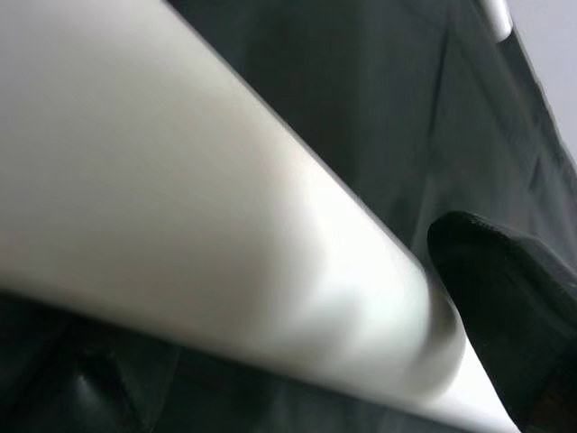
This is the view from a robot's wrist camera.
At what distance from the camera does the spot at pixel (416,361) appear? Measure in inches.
Relative to the camera, the spot at pixel (416,361) sits at a depth of 3.0 inches.
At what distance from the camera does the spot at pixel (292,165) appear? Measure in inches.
Relative to the camera, the spot at pixel (292,165) sits at a depth of 2.4 inches.
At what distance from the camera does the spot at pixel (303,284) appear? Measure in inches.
Relative to the camera, the spot at pixel (303,284) sits at a depth of 2.3 inches.
